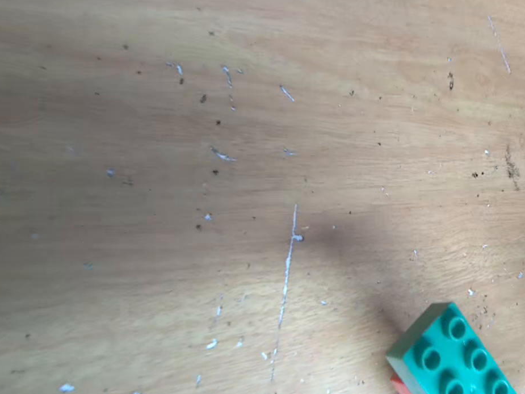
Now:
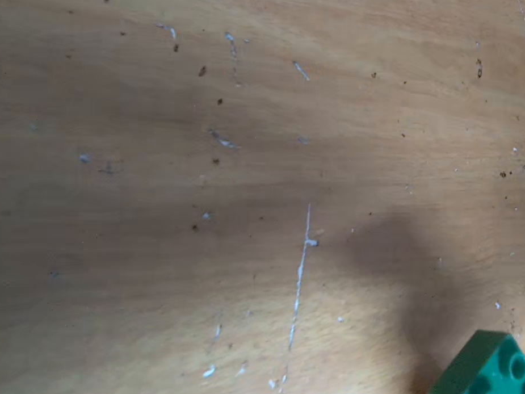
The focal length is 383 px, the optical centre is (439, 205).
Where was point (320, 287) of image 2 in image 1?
[305, 275]
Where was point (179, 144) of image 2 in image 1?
[184, 159]
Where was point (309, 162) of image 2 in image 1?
[294, 169]
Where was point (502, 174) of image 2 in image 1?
[474, 174]
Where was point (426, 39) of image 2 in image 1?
[399, 58]
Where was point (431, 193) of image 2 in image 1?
[405, 193]
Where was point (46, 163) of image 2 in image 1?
[81, 178]
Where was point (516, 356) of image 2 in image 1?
[456, 319]
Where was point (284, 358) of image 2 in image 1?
[274, 335]
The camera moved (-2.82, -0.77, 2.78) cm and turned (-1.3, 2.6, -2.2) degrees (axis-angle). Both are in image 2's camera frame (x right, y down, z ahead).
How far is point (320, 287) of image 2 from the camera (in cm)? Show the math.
Same point in image 1: (305, 275)
Lens distortion: small, but non-square pixels can throw off triangulation
Depth ≈ 17.6 cm
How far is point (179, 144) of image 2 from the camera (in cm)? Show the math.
Same point in image 1: (184, 159)
Lens distortion: small
Without the rotation = (184, 159) rotated by (1.3, -2.6, 2.2) degrees = (159, 138)
Disparity in x = 159 - 179 = -20 px
Pixels from centre = 159 - 439 = -280 px
Depth = (focal length · move right - pixels from centre · move ahead) / disparity = (383 · (-2.82) - (-280) · 2.78) / (-20) = (-1080.06 - (-778.4)) / (-20) = -301.66 / (-20) = 15.1 cm
